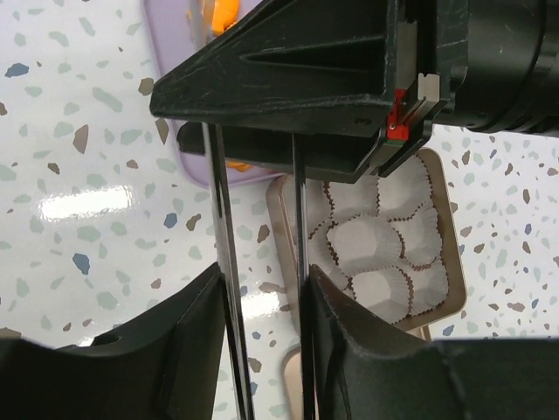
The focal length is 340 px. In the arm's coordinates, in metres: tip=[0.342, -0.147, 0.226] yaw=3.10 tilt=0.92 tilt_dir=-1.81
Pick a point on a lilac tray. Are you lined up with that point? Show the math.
Lilac tray: at (166, 17)
Where the gripper would land, going straight down: (222, 246)
Error right in the picture ≈ -0.062 m
Error up in the picture ≈ 0.232 m
Picture right, in the arm's axes = (cos(yaw), sin(yaw)) = (cos(3.10), sin(3.10)) = (-0.999, 0.042)
Picture up, in the arm's axes = (-sin(yaw), cos(yaw)) = (-0.042, -0.999)
Move = error right × picture right + error up × picture up = -0.062 × (-0.999, 0.042) + 0.232 × (-0.042, -0.999) = (0.052, -0.234) m
Target = tip + move = (0.342, -0.147) + (0.052, -0.234) = (0.394, -0.381) m
Length of the move = √(0.052² + (-0.234)²) = 0.240 m
Lined up (within 0.02 m)? 0.240 ≥ 0.02, so no
